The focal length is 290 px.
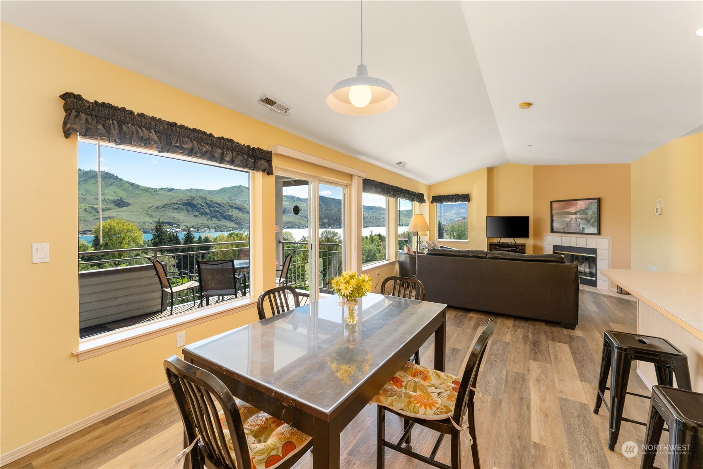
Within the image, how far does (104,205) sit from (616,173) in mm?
7860

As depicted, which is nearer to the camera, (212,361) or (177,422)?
(212,361)

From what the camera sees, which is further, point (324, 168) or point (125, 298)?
point (324, 168)

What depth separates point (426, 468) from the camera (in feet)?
5.24

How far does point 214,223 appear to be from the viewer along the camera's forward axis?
9.57 ft

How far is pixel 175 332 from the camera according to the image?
233 centimetres

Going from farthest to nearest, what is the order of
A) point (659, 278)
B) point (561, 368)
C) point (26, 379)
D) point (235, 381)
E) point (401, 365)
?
point (561, 368) > point (659, 278) > point (26, 379) > point (401, 365) > point (235, 381)

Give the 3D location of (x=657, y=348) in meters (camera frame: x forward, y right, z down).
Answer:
(1.59, 1.66, 0.62)

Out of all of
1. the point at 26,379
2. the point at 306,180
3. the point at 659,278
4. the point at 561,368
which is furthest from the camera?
the point at 306,180

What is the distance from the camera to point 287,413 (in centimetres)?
100

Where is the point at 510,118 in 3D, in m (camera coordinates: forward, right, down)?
(4.03, 2.18, -1.58)

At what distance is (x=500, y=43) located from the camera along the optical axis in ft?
7.80

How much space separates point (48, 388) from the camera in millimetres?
1736

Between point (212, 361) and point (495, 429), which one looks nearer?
point (212, 361)

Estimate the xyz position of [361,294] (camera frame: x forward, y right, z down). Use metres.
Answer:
(1.75, 0.06, 0.36)

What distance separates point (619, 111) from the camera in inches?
130

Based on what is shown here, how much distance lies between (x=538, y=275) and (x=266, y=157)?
11.6 ft

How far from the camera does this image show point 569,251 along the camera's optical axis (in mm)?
6234

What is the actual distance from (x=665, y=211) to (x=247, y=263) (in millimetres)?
5765

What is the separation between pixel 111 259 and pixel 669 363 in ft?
12.9

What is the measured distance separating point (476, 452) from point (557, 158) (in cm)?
623

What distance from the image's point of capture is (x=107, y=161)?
220cm

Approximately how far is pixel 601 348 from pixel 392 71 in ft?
11.4
